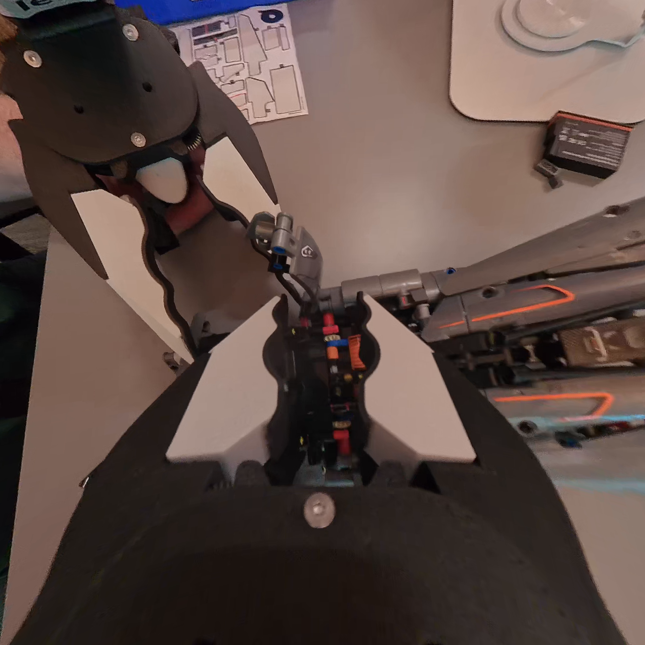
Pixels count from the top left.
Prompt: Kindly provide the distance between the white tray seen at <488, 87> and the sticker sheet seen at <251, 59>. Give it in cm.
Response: around 22.9 cm

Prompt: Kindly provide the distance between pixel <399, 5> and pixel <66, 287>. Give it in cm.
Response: around 41.7 cm

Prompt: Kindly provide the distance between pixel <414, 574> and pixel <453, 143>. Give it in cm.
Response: around 29.1 cm

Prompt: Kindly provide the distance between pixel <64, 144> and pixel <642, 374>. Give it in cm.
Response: around 25.5 cm

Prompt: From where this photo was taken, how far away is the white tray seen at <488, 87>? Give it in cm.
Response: around 24.0 cm

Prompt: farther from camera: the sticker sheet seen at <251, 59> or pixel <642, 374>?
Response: the sticker sheet seen at <251, 59>

